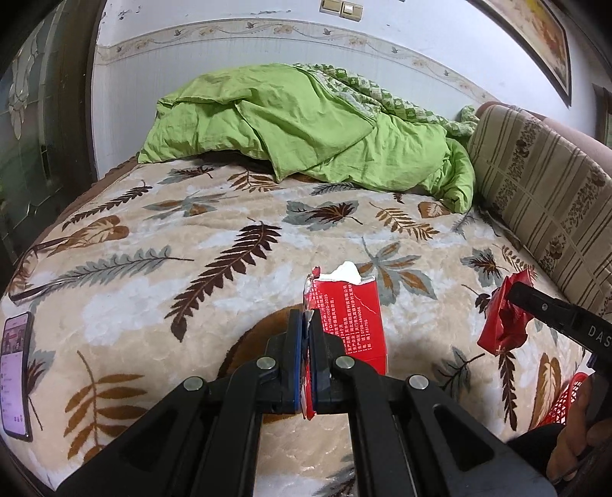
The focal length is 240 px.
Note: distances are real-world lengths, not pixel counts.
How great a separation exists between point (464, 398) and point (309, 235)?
312 millimetres

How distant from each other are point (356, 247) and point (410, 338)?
0.582ft

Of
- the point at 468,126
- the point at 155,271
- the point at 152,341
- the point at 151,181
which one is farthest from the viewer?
the point at 468,126

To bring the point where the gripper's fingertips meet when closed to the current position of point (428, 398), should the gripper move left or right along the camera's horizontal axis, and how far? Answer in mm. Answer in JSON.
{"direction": "right", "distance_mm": 38}

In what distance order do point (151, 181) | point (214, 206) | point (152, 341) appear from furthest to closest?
point (151, 181) → point (214, 206) → point (152, 341)

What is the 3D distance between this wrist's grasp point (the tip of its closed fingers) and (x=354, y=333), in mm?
34

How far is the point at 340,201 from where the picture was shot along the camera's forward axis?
1.668 ft

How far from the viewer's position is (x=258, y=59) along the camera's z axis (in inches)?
25.48

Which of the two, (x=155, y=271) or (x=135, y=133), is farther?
(x=135, y=133)

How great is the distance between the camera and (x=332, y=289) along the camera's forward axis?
14.8 cm

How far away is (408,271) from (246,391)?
12.78 inches

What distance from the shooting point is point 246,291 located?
253 mm

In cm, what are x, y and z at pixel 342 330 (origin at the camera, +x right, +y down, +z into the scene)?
(2.3, 4.6, 13.8)

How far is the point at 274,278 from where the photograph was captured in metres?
0.280

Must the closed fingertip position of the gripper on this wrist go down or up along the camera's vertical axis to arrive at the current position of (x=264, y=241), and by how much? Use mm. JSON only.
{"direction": "up", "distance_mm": 55}

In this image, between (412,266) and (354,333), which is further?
(412,266)

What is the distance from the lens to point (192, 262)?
27.4 centimetres

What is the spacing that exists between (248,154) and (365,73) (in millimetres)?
652

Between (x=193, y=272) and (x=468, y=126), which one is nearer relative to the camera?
(x=193, y=272)

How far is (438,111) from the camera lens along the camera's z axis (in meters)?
0.830

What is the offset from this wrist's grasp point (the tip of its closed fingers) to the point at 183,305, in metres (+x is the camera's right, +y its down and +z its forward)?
(-0.126, 0.017, 0.087)

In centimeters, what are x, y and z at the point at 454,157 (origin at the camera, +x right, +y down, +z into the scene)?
(52.6, -34.5, 65.5)

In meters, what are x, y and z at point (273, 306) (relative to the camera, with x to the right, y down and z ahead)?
(-0.033, 0.054, 0.243)

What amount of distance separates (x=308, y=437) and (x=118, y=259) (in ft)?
1.016

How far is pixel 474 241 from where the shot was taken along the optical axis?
46.1 centimetres

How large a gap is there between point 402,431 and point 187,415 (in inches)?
2.59

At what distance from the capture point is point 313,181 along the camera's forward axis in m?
0.582
